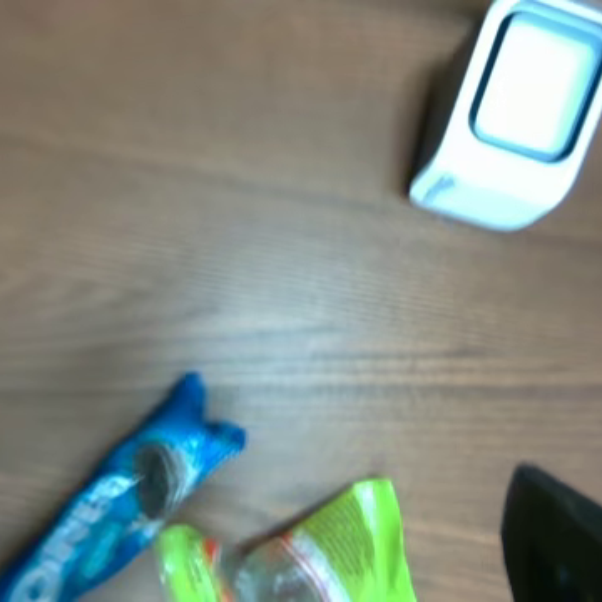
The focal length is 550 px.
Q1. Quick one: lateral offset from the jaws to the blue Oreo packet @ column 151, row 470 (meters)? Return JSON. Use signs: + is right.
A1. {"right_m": -0.052}

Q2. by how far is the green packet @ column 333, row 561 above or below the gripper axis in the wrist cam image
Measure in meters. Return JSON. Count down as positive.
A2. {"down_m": 0.197}

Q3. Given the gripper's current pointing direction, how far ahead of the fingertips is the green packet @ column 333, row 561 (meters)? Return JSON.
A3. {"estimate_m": 0.143}

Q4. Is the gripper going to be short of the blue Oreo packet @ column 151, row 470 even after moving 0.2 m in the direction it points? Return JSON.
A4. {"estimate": false}

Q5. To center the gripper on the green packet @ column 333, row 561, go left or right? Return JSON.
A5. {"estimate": "right"}

